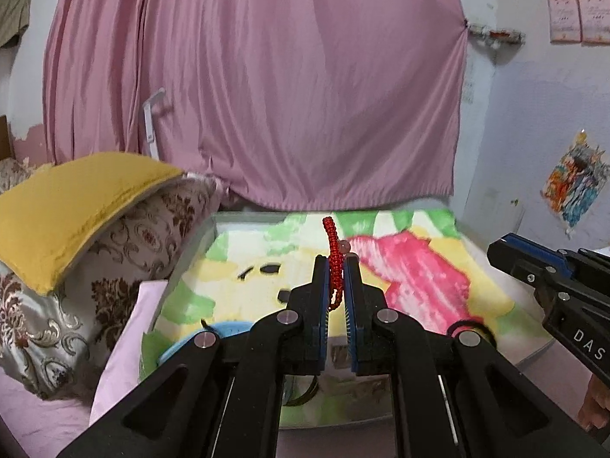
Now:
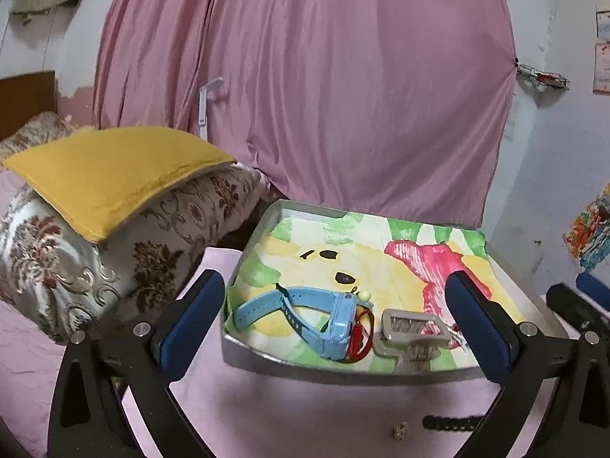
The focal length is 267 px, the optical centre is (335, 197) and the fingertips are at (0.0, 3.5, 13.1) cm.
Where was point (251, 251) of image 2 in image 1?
[178, 283]
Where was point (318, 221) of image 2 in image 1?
[257, 230]
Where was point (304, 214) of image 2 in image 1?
[241, 226]
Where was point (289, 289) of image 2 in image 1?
[216, 326]
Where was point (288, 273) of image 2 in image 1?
[224, 300]
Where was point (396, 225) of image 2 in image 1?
[347, 220]
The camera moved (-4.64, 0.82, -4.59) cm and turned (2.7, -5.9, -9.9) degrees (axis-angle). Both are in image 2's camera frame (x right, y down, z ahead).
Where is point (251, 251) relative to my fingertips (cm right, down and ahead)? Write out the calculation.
In image 1: (178, 283)
Lens distortion: too large to triangulate
Estimated depth ≈ 25.1 cm
Right of the camera ≈ -8.3 cm
Down from the camera ≈ 5.3 cm
Offset = (right, down, depth) - fingertips = (-8.3, 5.3, 25.1) - (0.0, 3.5, 13.1) = (-8.3, 1.8, 12.0) cm
Between the fingers? no
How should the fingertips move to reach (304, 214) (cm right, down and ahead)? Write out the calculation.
In image 1: (241, 226)
Lens distortion: too large to triangulate
Estimated depth ≈ 37.4 cm
Right of the camera = (x - centre x) · depth / focal length = (304 - 335) · 37.4 / 267 = -4.3 cm
Down from the camera = (y - centre y) · depth / focal length = (214 - 197) · 37.4 / 267 = 2.4 cm
Offset = (right, down, depth) - fingertips = (-4.3, 2.4, 37.4) - (0.0, 3.5, 13.1) = (-4.3, -1.1, 24.3) cm
Between the fingers? no
